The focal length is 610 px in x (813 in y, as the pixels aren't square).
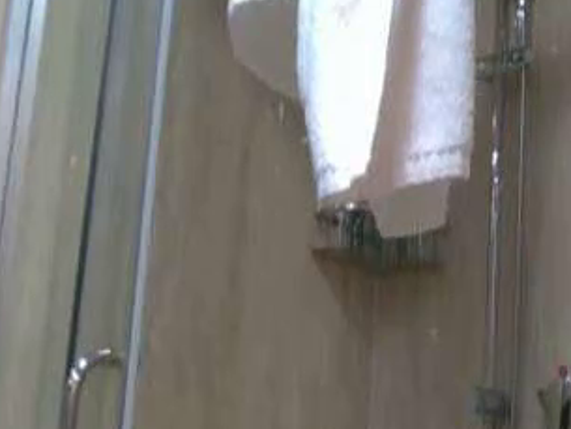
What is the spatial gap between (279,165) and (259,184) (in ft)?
0.20

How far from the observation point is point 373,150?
0.40m

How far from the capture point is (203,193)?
1.21 m

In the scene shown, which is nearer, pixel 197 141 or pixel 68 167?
pixel 68 167

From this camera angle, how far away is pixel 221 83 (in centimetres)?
126.8

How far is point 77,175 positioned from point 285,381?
1.732 feet

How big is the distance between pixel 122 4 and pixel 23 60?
369 millimetres

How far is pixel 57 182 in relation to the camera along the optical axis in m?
1.01

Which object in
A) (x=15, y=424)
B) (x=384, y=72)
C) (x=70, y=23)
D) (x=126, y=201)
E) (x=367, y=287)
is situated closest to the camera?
(x=384, y=72)

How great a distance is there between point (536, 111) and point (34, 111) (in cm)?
89.8

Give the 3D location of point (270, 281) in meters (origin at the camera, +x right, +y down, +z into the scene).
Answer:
(-0.027, 0.108, 1.280)

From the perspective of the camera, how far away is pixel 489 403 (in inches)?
43.93

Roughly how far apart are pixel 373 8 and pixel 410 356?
1.01 metres

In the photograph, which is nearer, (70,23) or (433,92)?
(433,92)

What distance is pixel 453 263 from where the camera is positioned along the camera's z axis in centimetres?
127.3

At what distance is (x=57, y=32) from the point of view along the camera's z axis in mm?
1048

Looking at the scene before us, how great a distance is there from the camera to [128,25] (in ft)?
2.29

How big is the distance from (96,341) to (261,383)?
640mm

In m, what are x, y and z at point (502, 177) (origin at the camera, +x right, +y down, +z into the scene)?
(0.442, -0.058, 1.189)

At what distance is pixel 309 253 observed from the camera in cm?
134.7

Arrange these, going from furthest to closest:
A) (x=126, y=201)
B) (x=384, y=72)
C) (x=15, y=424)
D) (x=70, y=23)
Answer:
(x=70, y=23), (x=15, y=424), (x=126, y=201), (x=384, y=72)

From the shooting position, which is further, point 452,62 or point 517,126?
point 517,126

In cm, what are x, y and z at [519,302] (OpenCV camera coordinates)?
(45.6, 12.7, 112.0)
